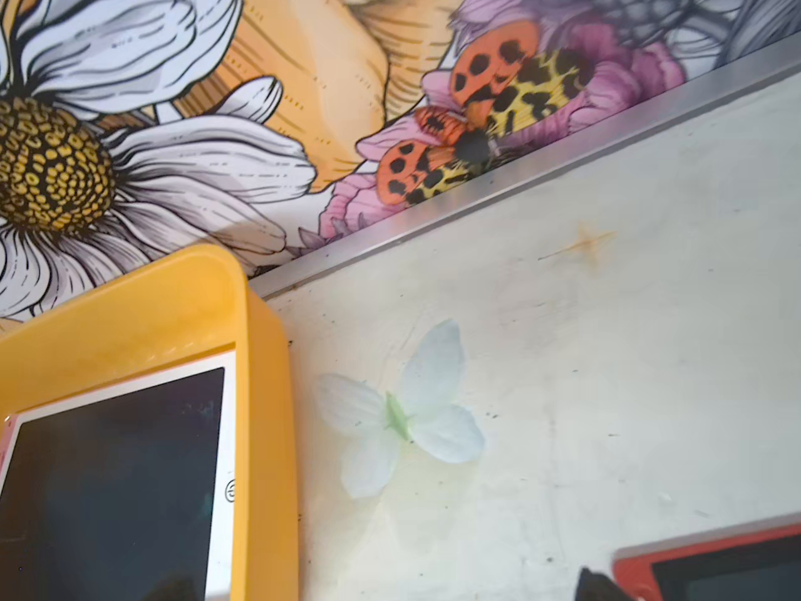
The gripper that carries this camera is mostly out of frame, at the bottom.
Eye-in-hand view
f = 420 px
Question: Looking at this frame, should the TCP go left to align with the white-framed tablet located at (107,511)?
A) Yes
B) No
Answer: A

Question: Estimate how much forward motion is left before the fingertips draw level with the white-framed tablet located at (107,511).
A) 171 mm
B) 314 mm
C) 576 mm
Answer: A

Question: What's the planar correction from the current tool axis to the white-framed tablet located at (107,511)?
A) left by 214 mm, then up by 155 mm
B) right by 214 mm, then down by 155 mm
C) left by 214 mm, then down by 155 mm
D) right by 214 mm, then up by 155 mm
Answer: C

